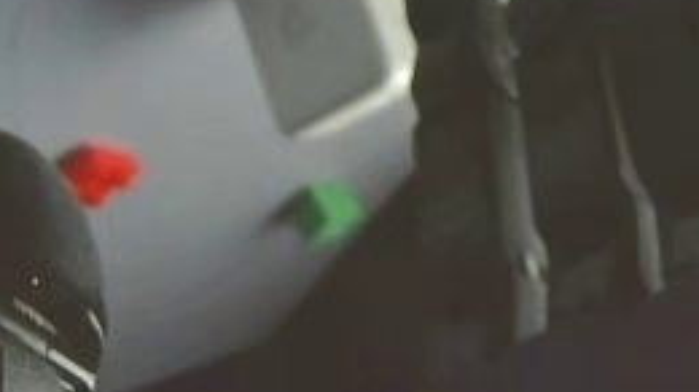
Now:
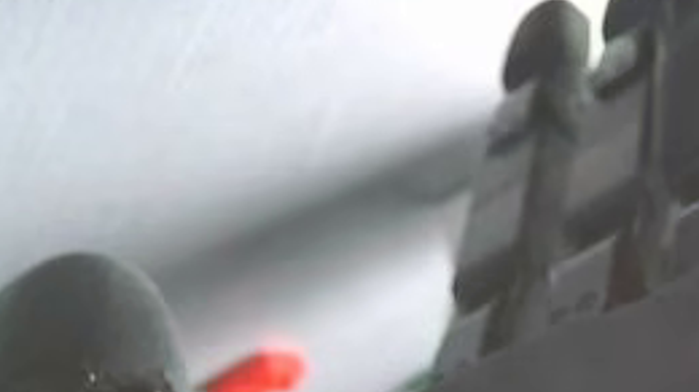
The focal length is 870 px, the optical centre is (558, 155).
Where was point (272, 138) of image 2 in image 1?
out of view
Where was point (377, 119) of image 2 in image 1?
out of view
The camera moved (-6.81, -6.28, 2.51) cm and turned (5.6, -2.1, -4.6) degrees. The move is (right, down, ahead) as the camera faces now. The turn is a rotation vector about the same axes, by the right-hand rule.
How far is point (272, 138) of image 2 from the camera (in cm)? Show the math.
Same point in image 1: out of view, so can't triangulate
Depth ≈ 22.5 cm
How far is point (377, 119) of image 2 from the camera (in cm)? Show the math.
Same point in image 1: out of view, so can't triangulate
Depth ≈ 24.5 cm
